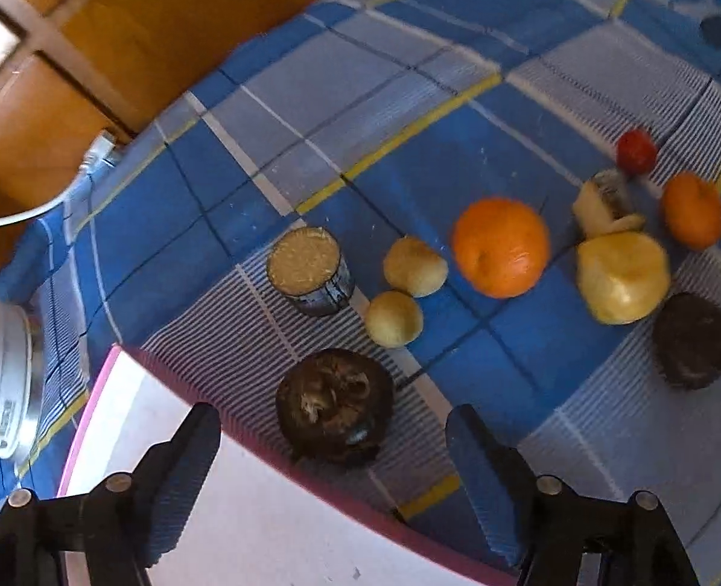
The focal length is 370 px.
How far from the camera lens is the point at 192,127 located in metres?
0.26

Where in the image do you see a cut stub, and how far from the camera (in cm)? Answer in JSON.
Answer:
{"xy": [311, 271], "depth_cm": 15.6}

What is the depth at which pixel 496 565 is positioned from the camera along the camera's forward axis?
0.372ft

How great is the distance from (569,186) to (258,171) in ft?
0.60

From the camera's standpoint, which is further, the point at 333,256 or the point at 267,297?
the point at 267,297

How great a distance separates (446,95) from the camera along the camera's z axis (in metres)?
0.21

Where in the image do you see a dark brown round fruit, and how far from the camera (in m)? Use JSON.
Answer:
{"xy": [334, 407], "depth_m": 0.133}

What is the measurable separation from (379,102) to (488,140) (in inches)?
2.96

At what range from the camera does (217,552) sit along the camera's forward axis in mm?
139

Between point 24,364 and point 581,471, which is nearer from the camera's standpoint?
point 581,471

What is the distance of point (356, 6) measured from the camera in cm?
26.9

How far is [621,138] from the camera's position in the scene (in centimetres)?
15.3

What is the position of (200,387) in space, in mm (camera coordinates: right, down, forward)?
(-83, 49, 175)

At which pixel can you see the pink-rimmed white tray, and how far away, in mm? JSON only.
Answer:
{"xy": [274, 582], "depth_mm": 128}

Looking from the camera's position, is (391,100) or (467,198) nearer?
(467,198)

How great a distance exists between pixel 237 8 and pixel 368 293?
1.067 feet

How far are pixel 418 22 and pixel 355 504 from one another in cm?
33.2

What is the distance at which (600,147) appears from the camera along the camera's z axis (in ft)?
0.56

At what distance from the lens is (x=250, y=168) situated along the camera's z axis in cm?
22.3

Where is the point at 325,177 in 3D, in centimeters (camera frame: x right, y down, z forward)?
(-1.9, -6.6, 20.5)
